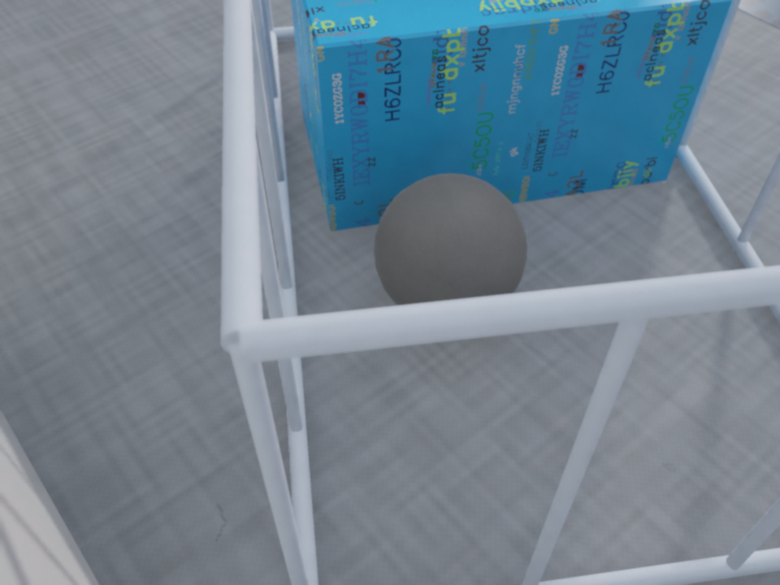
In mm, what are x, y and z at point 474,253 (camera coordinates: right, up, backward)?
(21, 10, -191)

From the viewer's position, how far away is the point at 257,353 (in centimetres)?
8.5

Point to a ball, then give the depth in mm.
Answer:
[449, 242], 191 mm

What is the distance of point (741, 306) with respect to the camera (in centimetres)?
9.1

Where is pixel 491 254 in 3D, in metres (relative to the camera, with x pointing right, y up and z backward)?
(0.026, 0.010, -0.193)

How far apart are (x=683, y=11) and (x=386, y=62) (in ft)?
0.282

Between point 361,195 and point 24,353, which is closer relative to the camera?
point 24,353

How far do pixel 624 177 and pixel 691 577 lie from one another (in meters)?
0.137

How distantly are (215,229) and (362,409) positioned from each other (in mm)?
85

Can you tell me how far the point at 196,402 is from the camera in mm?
204

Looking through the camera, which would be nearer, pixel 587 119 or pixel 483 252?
pixel 483 252

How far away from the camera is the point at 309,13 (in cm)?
20.7

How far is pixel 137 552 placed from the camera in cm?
17.7

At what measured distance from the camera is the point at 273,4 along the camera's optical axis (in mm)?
344

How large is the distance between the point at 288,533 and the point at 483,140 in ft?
0.479

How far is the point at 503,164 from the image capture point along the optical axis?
24.1 centimetres

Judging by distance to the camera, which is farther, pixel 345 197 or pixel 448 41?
pixel 345 197

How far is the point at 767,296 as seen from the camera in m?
0.090
